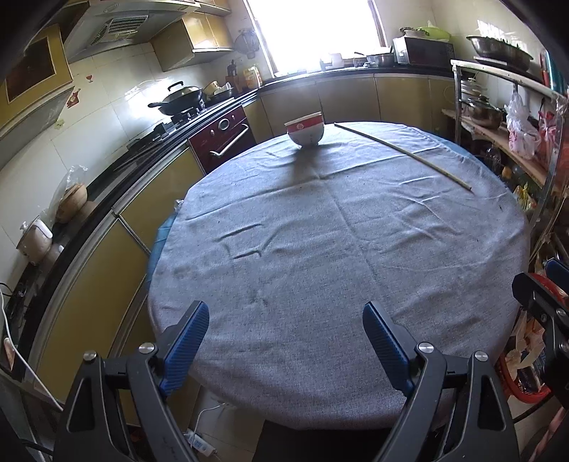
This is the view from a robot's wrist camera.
Q1. Along the viewing direction, how far away is the spot at [264, 263]?
A1. 34.2 cm.

Q2. Along the viewing direction, how far away is the grey cloth at [338, 248]?
A2. 31.9 cm.

Q3. Along the viewing direction, how far away is the red-and-white bowl at [305, 129]?
A3. 54.5 cm.

Q4. Along the viewing direction, how far away is the long thin stick at [402, 151]?
A4. 46.6 cm.

